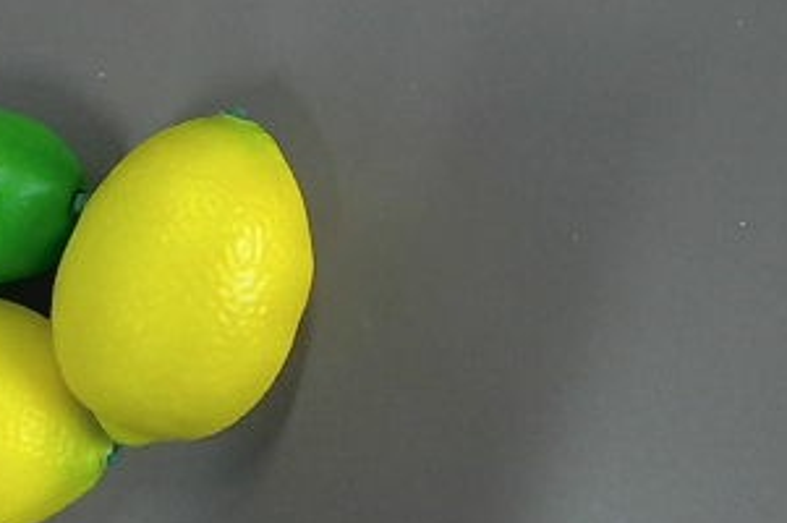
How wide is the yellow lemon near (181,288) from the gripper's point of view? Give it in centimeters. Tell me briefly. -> 6.6 cm wide.
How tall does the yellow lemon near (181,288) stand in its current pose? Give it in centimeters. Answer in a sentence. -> It's 6.0 cm tall.
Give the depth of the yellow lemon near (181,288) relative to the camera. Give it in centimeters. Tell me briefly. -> Roughly 30.5 cm.
